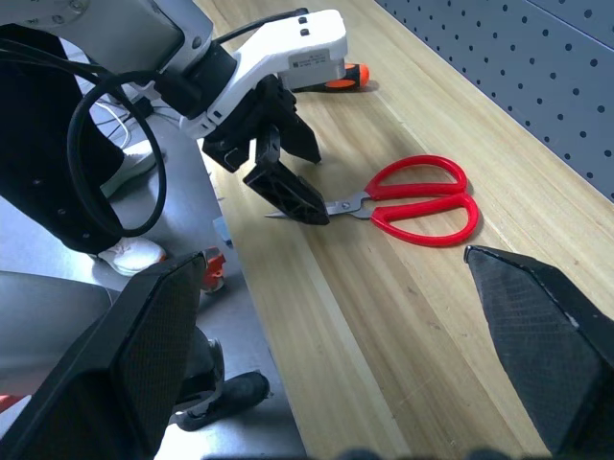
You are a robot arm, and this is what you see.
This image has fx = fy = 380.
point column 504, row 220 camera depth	29.3 cm
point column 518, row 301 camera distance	8.0 cm
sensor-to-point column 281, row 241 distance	29.6 cm
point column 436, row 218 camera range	29.8 cm
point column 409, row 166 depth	33.3 cm
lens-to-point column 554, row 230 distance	28.5 cm
